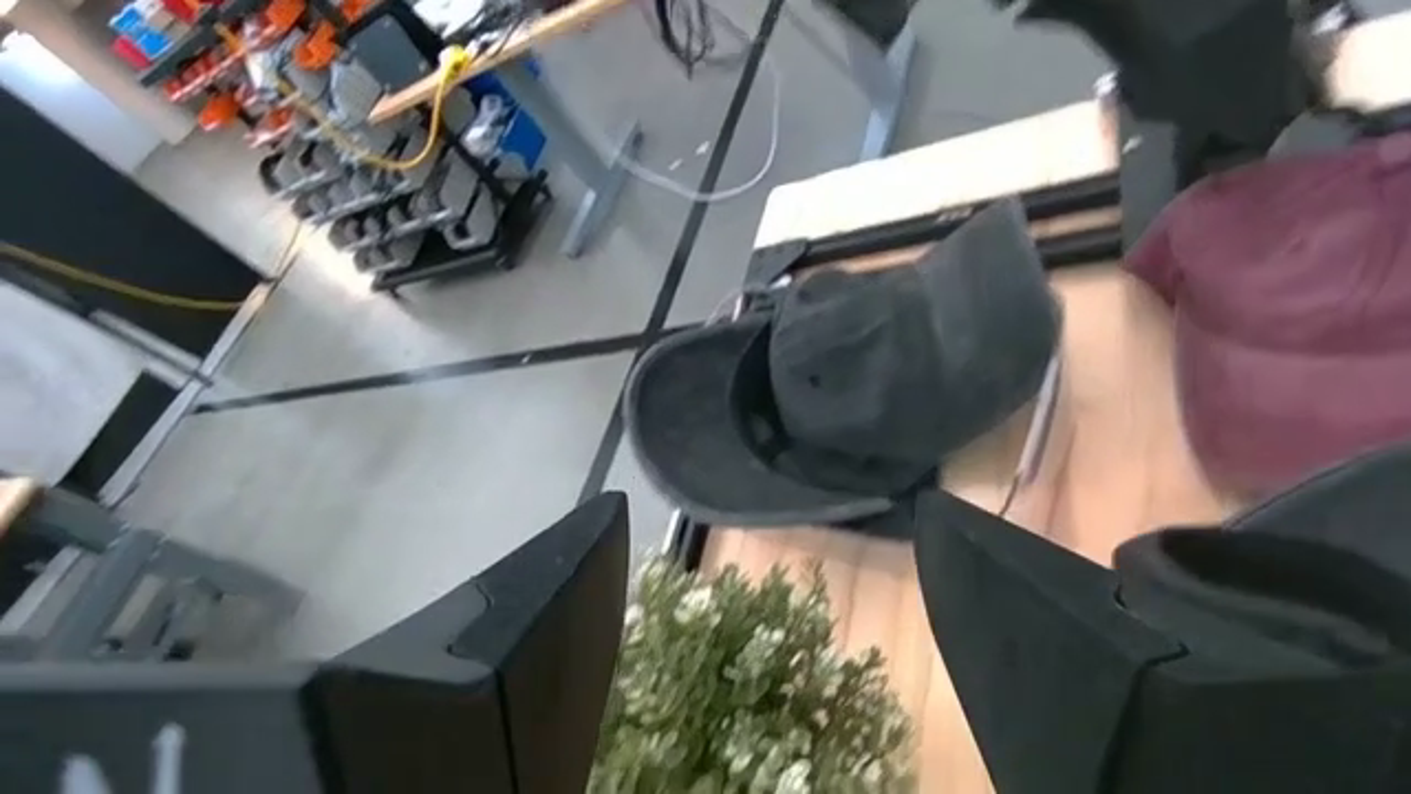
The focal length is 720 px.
1. Scrolling through this picture from its upper end, which of the potted plant or the grey hat at (805,404) do you come across first?
the grey hat
2. Which would a vertical shutter slit moving right-to-left across the frame expose first, the maroon hat at (1271,254) or the potted plant?
the maroon hat
3. Which way would a fan aimed from the brim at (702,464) at the maroon hat at (1271,254) push the air, right or left as seen by the camera?
right
4. Compared with the potted plant, does the maroon hat at (1271,254) have more room between it and the photo's top edge?
no
